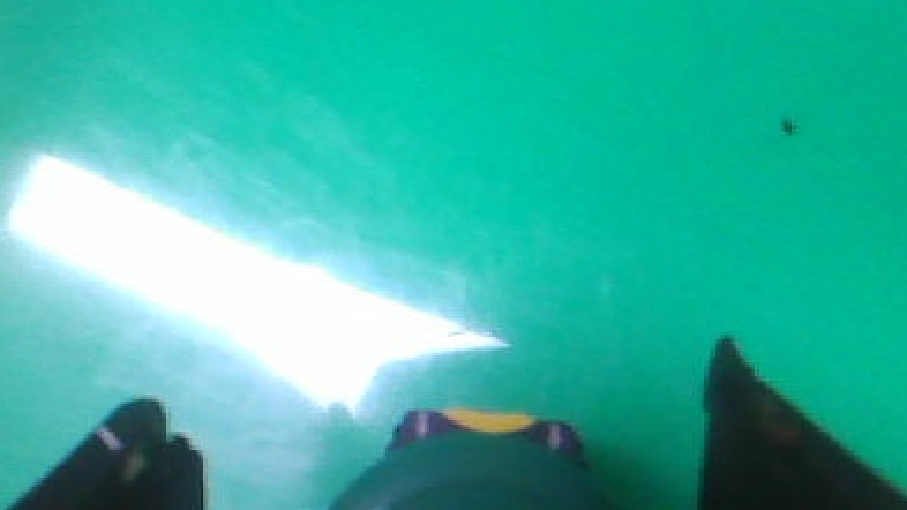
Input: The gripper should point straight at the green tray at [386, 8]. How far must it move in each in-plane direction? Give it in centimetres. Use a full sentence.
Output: The end effector points straight at the green tray at [386, 8] after shifting 1.0 cm left and 2.4 cm up.
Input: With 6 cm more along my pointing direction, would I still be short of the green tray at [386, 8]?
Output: Yes.
